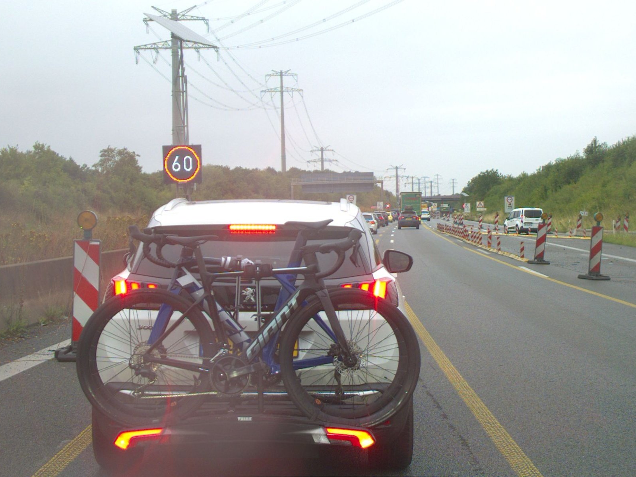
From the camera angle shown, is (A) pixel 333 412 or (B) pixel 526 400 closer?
(A) pixel 333 412

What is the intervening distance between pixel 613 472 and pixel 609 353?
6.88 metres

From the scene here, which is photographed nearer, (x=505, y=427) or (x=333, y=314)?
(x=333, y=314)

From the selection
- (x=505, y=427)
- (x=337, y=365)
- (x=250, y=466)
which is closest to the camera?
(x=250, y=466)

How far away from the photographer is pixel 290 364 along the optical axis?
642 cm

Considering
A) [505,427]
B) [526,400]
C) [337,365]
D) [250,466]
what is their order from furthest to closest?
[526,400], [505,427], [337,365], [250,466]

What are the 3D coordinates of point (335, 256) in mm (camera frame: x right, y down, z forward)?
(101, 99, 7715)

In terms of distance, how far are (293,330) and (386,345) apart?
0.82m

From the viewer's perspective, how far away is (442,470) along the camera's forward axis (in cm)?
672

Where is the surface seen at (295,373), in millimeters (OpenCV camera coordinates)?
(-108, 634, 6422)

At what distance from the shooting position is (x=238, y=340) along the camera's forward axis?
21.9 ft

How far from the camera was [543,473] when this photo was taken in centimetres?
793

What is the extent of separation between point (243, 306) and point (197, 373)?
42 centimetres

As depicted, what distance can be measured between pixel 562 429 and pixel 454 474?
6.36 feet

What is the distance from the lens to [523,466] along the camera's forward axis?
8223 mm

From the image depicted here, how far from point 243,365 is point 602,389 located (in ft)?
18.4

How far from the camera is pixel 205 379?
6412 millimetres

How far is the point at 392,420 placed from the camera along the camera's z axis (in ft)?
21.4

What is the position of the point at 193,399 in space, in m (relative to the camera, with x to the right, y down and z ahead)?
(-0.64, 0.82, 7.01)

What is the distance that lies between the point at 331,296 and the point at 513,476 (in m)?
1.84

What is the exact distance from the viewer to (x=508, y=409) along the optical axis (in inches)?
413

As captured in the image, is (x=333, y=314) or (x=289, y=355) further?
(x=289, y=355)

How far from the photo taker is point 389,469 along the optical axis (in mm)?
6423
